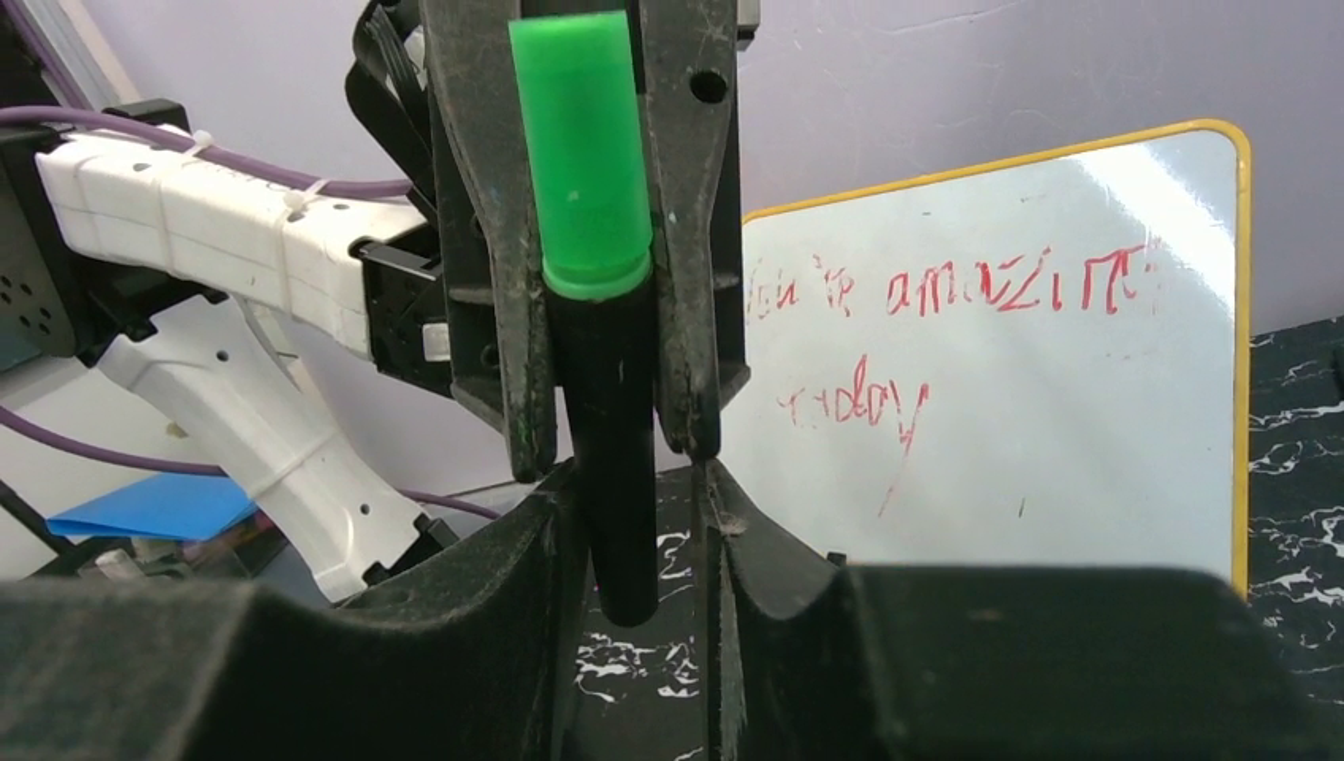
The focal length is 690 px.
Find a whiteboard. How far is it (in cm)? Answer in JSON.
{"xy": [986, 413], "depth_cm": 42.5}
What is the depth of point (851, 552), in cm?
46.9
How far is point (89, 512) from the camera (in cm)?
80.0
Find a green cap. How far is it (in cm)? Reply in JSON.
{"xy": [571, 48], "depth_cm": 8.1}
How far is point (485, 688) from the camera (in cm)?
7.1
